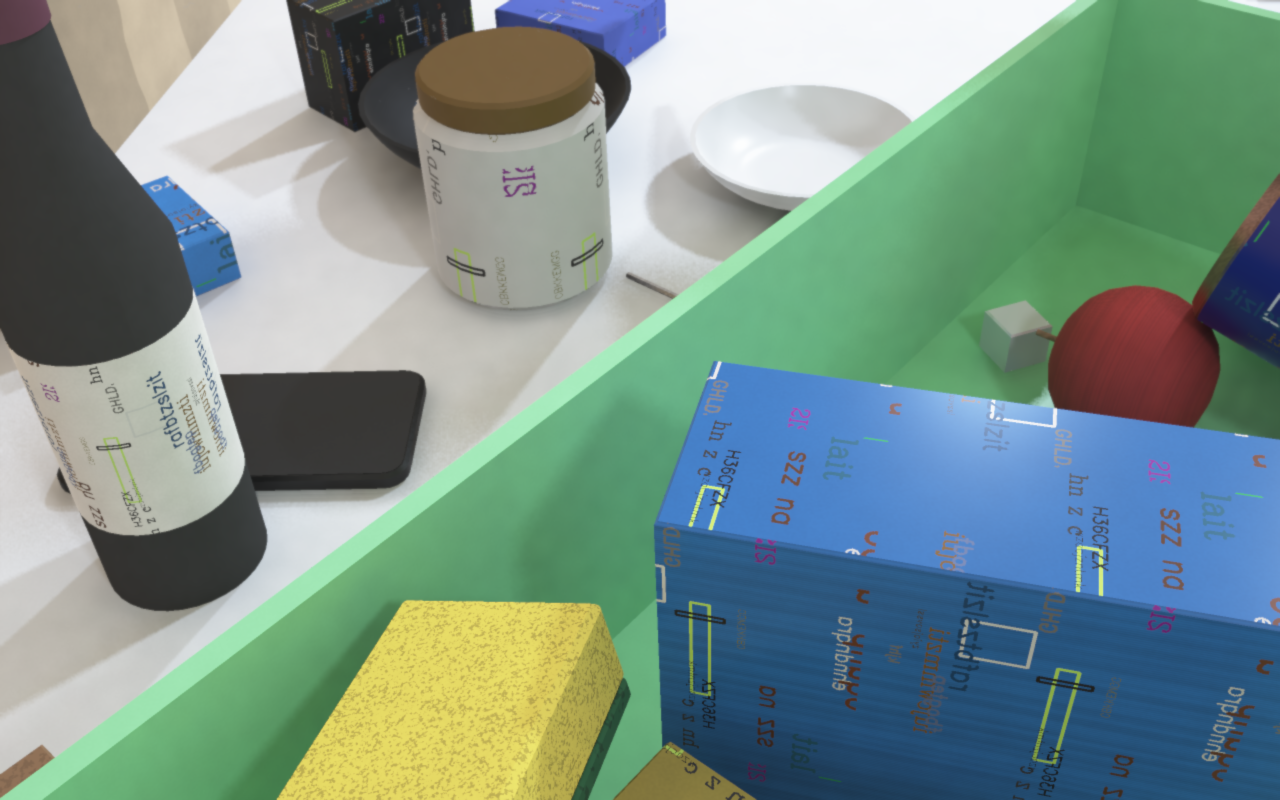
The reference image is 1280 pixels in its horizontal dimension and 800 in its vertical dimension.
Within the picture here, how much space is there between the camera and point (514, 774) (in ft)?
0.908

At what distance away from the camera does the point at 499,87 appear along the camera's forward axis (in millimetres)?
563

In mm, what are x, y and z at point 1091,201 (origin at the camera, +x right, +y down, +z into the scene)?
(227, -100, 664)

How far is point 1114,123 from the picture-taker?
2.079 ft

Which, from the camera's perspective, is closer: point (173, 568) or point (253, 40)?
point (173, 568)

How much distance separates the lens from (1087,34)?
0.588 meters

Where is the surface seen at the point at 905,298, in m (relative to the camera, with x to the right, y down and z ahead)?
(0.110, -0.042, 0.547)

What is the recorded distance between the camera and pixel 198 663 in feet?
1.027

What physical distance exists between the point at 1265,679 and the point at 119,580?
38.1 centimetres

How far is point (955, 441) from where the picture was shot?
0.307 m

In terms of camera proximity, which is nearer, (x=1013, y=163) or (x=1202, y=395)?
(x=1202, y=395)

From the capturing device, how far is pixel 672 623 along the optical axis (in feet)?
1.019

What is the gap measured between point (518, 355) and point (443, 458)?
73 mm

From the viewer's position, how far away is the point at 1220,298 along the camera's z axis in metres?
0.464

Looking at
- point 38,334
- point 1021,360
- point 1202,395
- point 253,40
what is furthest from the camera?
point 253,40

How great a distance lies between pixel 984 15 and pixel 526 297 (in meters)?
0.419

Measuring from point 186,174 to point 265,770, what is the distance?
0.473 m
